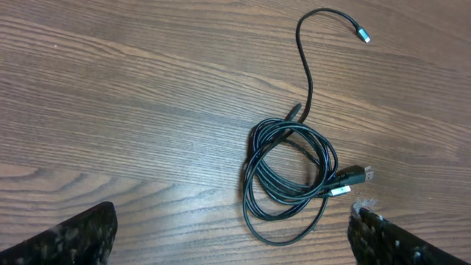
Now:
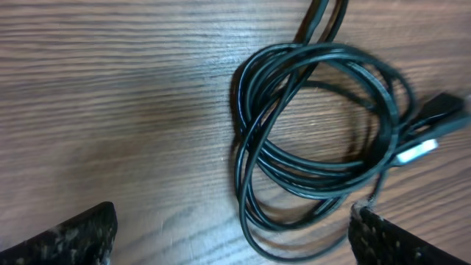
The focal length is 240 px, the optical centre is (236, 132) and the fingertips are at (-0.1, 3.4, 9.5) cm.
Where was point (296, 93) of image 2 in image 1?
[281, 142]
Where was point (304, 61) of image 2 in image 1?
[287, 126]
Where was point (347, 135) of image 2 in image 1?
[304, 176]
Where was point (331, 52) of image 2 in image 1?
[299, 127]
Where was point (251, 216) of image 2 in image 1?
[249, 205]
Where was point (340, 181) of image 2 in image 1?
[299, 194]
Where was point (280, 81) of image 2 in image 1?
[274, 134]
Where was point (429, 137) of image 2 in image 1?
[345, 182]
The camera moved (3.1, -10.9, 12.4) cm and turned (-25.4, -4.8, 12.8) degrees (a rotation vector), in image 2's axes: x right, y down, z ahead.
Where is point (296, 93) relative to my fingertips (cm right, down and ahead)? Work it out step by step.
In image 1: (281, 142)
Lens distortion: small
Without the rotation = (281, 142) rotated by (25.4, 4.8, -12.8) degrees = (296, 15)
Disparity in y = 15 - 93 = -78 px
Pixels from centre = 15 - 132 = -117 px
Depth = (focal length * move down - pixels from centre * move ahead) / disparity = (240 * (-10.9) - (-117) * 12.4) / (-78) = (-2616 - (-1450.8)) / (-78) = -1165.2 / (-78) = 14.9 cm
Right of the camera = (x - centre x) * depth / focal length = (296 - 236) * 14.9 / 240 = 3.7 cm
Down from the camera = (y - centre y) * depth / focal length = (93 - 132) * 14.9 / 240 = -2.4 cm
Offset = (right, down, depth) - fingertips = (3.7, -2.4, 14.9) - (-0.1, 3.4, 9.5) = (3.8, -5.8, 5.4) cm
If I closed now, would that point be between the fingertips? no
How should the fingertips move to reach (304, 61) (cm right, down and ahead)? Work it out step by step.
In image 1: (287, 126)
Lens distortion: small
Without the rotation = (287, 126) rotated by (25.4, 4.8, -12.8) degrees = (301, -6)
Disparity in y = -6 - 61 = -67 px
Pixels from centre = -6 - 132 = -138 px
Depth = (focal length * move down - pixels from centre * move ahead) / disparity = (240 * (-10.9) - (-138) * 12.4) / (-67) = (-2616 - (-1711.2)) / (-67) = -904.8 / (-67) = 13.5 cm
Right of the camera = (x - centre x) * depth / focal length = (304 - 236) * 13.5 / 240 = 3.8 cm
Down from the camera = (y - centre y) * depth / focal length = (61 - 132) * 13.5 / 240 = -4.0 cm
Offset = (right, down, depth) - fingertips = (3.8, -4.0, 13.5) - (-0.1, 3.4, 9.5) = (3.9, -7.4, 4.0) cm
If I closed now, would that point be between the fingertips? no
